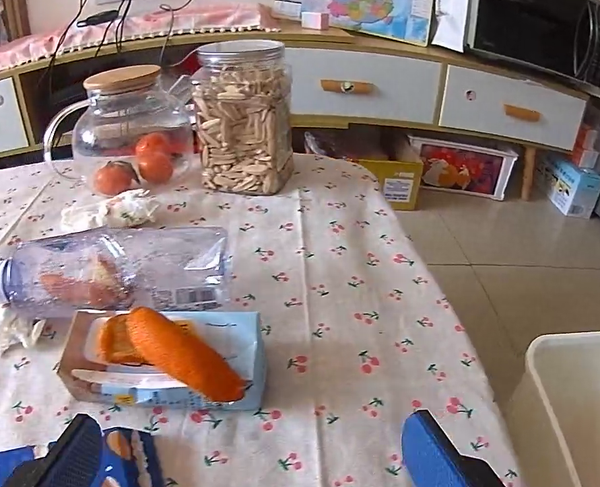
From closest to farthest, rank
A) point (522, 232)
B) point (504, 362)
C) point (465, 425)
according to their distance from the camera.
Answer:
point (465, 425)
point (504, 362)
point (522, 232)

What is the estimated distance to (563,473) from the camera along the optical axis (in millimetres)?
248

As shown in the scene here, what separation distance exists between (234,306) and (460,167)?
1.00 m

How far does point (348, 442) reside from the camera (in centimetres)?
20.9

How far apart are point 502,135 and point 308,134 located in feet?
1.74

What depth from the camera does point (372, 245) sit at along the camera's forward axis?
14.66 inches

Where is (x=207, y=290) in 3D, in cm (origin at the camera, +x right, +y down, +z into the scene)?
(-5.9, 2.9, 25.7)

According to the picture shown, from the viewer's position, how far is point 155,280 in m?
0.25

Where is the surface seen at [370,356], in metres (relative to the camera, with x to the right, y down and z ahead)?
(0.047, 0.073, 0.263)

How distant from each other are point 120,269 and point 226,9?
0.86m

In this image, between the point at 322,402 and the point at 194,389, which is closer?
the point at 194,389

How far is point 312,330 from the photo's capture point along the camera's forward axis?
0.906 ft

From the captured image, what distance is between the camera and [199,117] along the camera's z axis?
0.39 metres

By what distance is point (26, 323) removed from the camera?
244 millimetres

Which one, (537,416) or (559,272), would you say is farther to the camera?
(559,272)

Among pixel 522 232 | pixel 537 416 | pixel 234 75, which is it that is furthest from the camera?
pixel 522 232

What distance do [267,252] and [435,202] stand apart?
2.819 feet

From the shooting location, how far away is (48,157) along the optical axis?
0.36 meters

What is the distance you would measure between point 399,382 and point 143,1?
118.3cm

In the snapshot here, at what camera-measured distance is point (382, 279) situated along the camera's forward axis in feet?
1.10

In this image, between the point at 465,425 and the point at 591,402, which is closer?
the point at 465,425

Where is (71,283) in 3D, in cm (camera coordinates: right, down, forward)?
(-14.5, 2.2, 23.5)

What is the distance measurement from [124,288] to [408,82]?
2.925 ft
